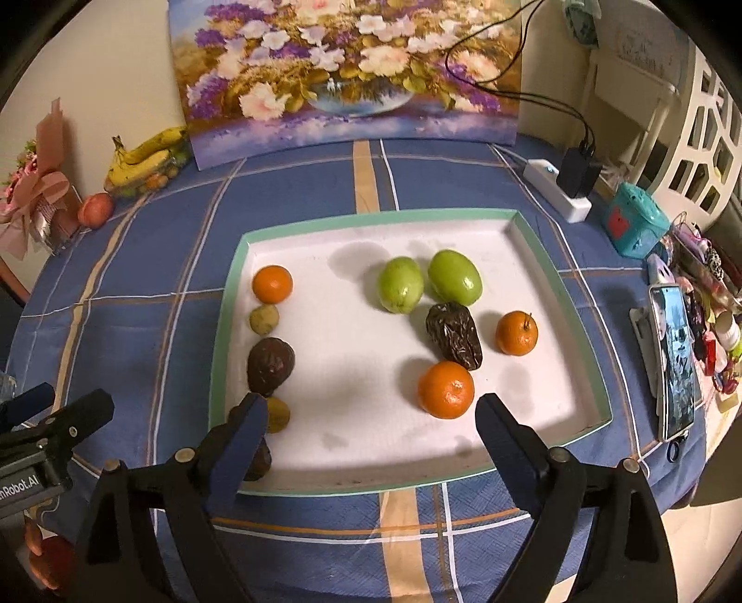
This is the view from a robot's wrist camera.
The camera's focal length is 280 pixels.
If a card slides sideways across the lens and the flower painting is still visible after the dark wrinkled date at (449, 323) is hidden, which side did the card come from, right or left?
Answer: Right.
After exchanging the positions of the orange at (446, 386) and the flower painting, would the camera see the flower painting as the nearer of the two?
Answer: Yes.
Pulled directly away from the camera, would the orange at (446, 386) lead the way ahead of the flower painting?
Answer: No.
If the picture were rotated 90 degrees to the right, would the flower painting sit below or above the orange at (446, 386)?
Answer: Above.
